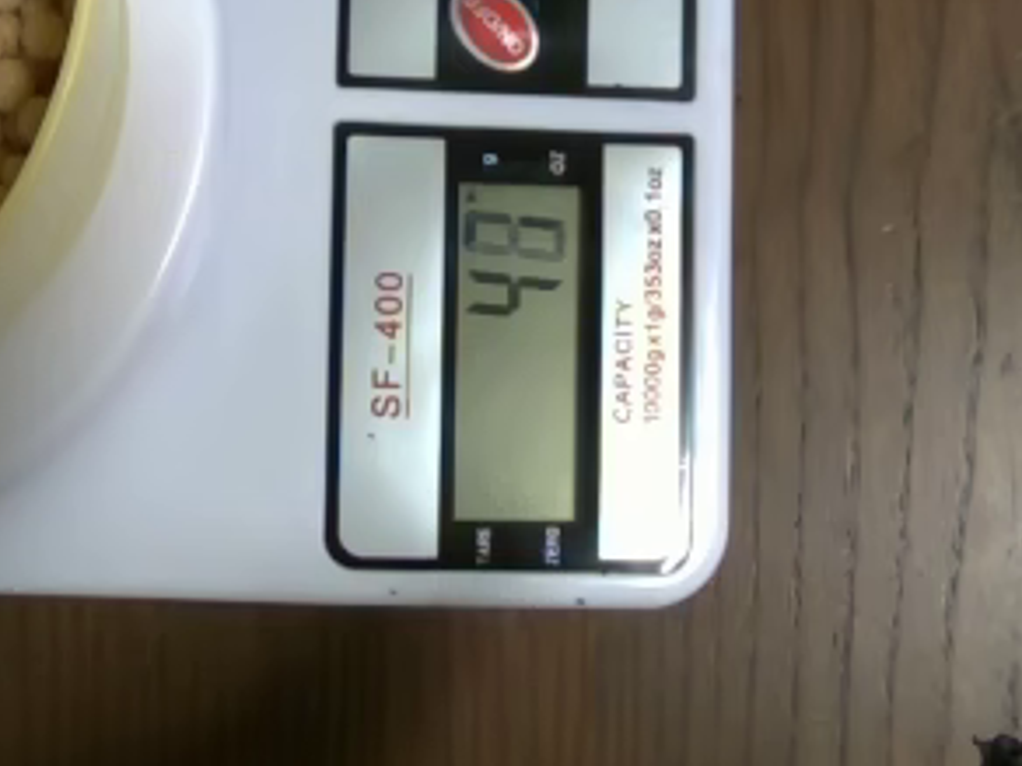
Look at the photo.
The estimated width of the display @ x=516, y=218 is 0.018m.
